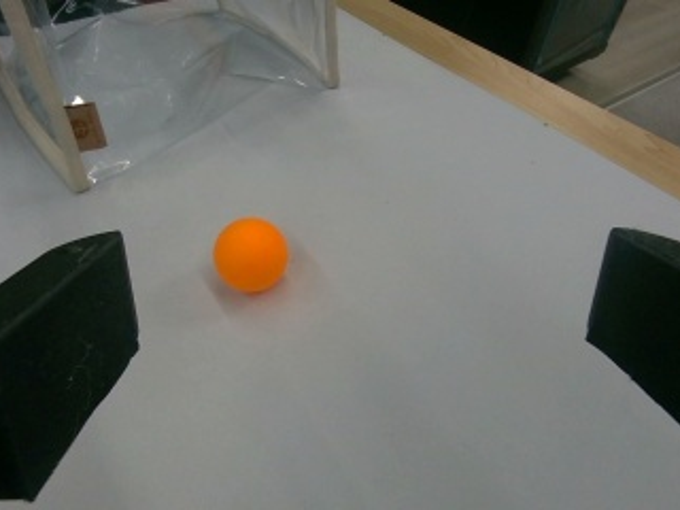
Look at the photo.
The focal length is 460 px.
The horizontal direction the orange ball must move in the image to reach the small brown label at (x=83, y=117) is left.
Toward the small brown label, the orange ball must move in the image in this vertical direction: up.
